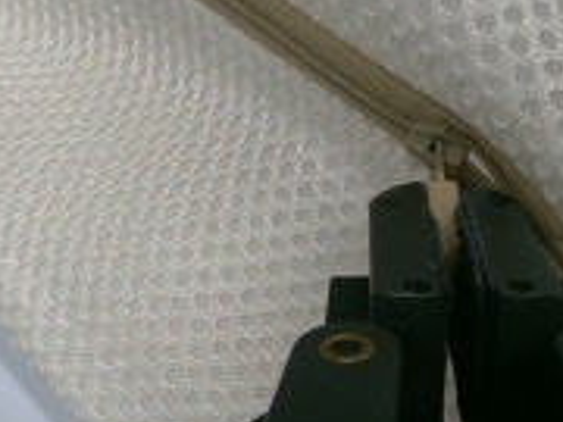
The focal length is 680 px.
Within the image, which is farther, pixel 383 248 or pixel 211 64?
pixel 211 64

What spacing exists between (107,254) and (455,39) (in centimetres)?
8.6

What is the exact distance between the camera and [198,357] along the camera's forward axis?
123 millimetres

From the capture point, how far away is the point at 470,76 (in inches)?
3.77

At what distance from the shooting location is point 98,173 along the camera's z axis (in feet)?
0.510

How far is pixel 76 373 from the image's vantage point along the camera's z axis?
0.140 meters

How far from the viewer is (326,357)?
6.8cm

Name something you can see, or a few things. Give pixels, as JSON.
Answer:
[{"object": "tan zipper tape", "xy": [251, 7]}]

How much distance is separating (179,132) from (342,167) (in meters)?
0.043

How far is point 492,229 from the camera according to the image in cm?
8.6

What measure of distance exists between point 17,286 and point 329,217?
0.071 m

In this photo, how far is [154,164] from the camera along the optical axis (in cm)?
14.5

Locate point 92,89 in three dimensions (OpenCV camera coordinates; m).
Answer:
(-0.043, -0.028, 0.165)

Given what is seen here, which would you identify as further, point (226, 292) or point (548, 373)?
point (226, 292)

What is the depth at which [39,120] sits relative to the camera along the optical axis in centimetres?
16.5

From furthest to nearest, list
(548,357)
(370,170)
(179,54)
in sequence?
(179,54)
(370,170)
(548,357)

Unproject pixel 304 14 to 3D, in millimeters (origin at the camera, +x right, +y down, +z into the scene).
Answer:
(4, -33, 113)

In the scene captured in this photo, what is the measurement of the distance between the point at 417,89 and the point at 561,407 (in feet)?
0.176
